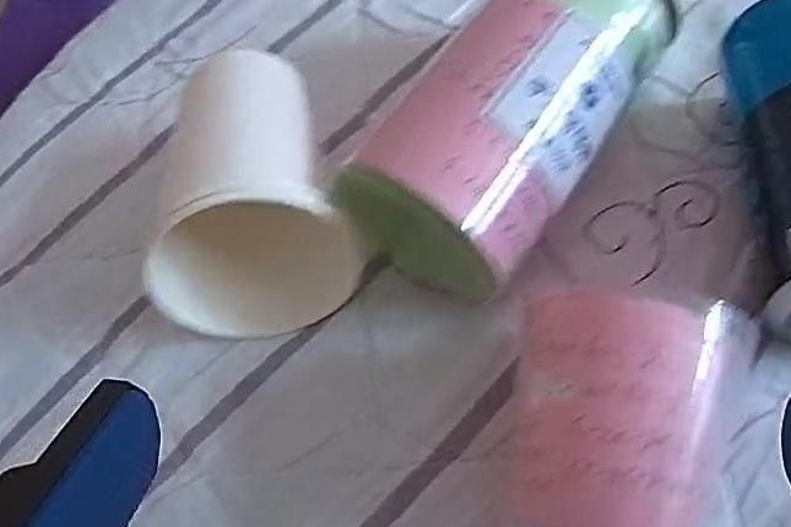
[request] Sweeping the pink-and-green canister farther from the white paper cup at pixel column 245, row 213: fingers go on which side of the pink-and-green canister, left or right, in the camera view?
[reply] left
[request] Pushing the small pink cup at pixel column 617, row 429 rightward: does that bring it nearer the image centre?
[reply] no
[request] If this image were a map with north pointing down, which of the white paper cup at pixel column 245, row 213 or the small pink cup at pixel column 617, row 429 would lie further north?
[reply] the small pink cup
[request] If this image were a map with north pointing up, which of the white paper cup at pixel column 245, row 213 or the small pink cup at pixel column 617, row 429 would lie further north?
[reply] the white paper cup
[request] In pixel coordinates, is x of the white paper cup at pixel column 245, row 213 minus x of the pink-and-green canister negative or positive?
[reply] negative
